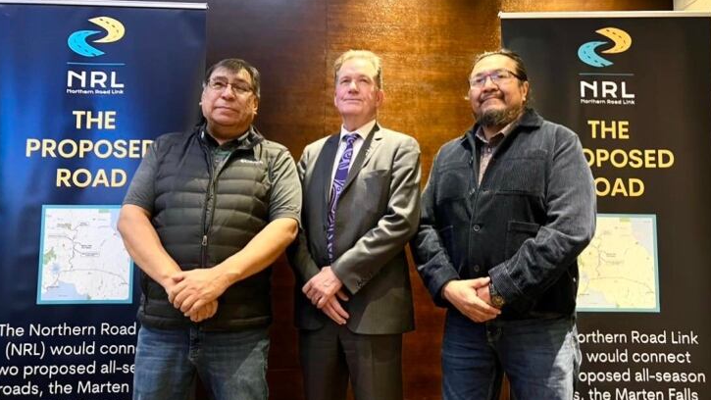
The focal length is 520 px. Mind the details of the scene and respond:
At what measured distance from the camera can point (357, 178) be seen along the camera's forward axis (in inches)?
77.3

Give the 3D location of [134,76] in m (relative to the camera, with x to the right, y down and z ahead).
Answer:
(-1.07, -0.60, 2.53)

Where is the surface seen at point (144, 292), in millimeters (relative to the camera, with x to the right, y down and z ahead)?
(-748, 329, 1846)

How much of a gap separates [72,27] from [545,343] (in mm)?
2511

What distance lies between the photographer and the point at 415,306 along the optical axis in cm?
294

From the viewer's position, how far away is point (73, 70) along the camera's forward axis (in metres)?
2.51

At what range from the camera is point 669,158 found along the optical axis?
2542mm

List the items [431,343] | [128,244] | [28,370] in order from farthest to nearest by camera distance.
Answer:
1. [431,343]
2. [28,370]
3. [128,244]

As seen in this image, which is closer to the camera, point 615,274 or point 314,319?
point 314,319

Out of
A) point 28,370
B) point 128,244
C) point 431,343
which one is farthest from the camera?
point 431,343

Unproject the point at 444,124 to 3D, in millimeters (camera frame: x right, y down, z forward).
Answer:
(515, -438, 2991)

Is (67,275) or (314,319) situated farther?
(67,275)

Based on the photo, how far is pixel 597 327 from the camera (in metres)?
2.50

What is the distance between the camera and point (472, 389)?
1.77 metres

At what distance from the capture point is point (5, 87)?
2.48 metres

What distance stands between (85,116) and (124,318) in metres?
0.98

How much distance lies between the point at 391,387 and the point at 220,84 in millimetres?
1292

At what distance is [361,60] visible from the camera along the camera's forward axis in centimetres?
207

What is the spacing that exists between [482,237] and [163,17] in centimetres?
189

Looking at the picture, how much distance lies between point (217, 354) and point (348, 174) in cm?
80

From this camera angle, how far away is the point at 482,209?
69.8 inches

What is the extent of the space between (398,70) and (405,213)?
1.38 meters

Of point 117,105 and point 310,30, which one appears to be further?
point 310,30
